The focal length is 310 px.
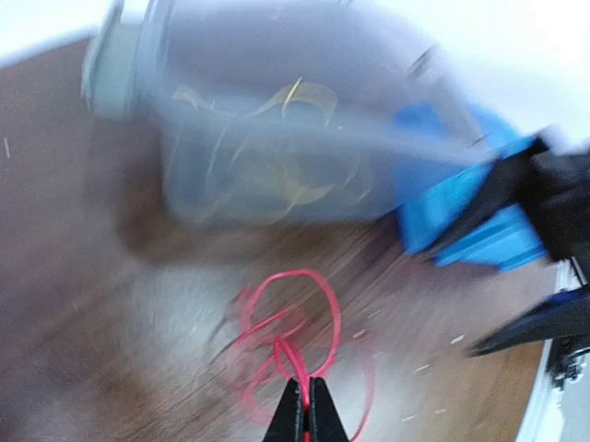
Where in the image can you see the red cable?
(293, 356)

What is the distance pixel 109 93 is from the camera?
0.377 feet

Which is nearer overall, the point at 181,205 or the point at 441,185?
the point at 181,205

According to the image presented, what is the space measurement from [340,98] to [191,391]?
292 mm

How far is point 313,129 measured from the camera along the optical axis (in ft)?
0.38

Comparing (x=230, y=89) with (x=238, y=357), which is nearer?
(x=238, y=357)

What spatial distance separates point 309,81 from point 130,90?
0.20 m

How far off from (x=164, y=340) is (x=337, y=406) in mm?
132

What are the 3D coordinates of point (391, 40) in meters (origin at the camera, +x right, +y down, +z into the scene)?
(0.083, -0.178, 0.247)

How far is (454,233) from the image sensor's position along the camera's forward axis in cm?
15.7

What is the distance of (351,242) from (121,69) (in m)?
0.22

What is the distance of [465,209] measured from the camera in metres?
0.15

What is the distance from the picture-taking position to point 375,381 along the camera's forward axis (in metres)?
0.23

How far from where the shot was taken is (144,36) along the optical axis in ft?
0.32

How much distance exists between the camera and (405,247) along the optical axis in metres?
0.30

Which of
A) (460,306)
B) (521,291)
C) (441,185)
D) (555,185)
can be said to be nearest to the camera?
(555,185)

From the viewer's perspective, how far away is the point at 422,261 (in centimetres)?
29.9

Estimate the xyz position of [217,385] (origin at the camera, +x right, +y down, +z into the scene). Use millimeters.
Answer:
(-55, 100, 178)
